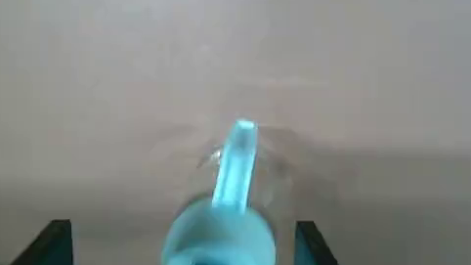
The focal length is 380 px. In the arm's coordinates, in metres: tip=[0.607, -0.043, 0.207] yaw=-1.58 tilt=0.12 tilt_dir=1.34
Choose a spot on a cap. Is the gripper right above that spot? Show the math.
Cap: at (214, 264)
Going straight down, the gripper lands at: (226, 135)
Offset right in the picture ≈ 0.009 m, ignoring height (the point only appears left of the landing spot because of the viewpoint)
Offset up in the picture ≈ -0.028 m
Picture right, in the arm's axes = (cos(yaw), sin(yaw)) = (cos(-1.58), sin(-1.58)) = (-0.009, -1.000)
Picture up, in the arm's axes = (-sin(yaw), cos(yaw)) = (1.000, -0.009)
Move = offset right × picture right + offset up × picture up = 0.009 × (-0.009, -1.000) + (-0.028) × (1.000, -0.009) = (-0.028, -0.009) m
Goal = tip + move = (0.607, -0.043) + (-0.028, -0.009) = (0.579, -0.052) m
Distance to move = √((-0.028)² + (-0.009)²) = 0.029 m
Lined up (within 0.02 m)? 0.029 ≥ 0.02, so no
